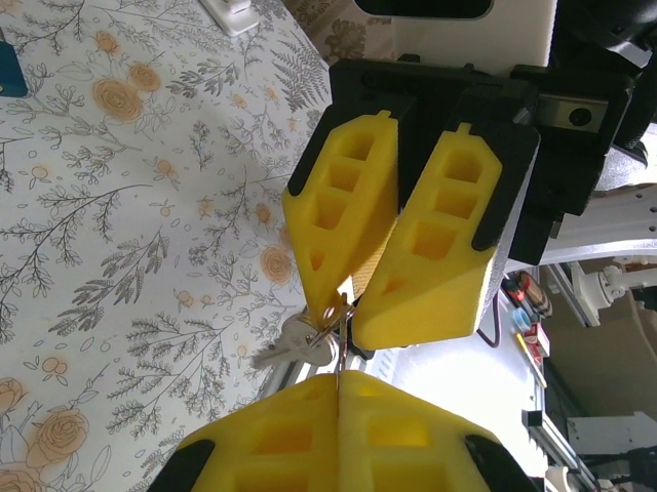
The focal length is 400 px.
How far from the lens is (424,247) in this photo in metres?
0.11

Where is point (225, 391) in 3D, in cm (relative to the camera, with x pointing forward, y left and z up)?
(32.4, 8.7, -11.8)

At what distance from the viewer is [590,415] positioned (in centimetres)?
242.2

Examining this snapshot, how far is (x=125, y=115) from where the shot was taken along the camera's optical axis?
0.34m

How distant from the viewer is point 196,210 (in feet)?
1.18

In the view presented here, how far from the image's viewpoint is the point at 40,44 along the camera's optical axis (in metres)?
0.30

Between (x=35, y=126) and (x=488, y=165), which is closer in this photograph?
(x=488, y=165)

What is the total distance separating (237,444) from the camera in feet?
0.21

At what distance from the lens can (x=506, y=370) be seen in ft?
2.44

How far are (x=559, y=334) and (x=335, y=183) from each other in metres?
2.43

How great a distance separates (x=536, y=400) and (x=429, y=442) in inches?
35.21

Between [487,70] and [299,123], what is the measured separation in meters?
0.40

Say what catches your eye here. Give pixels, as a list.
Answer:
- thin metal key ring (345, 334)
- silver key (290, 344)

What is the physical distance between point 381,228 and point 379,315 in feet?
0.14

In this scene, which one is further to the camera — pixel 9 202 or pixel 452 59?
pixel 9 202

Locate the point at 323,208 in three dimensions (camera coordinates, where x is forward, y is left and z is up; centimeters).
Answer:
(12.0, 0.2, 1.1)

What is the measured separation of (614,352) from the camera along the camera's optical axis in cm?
209.5
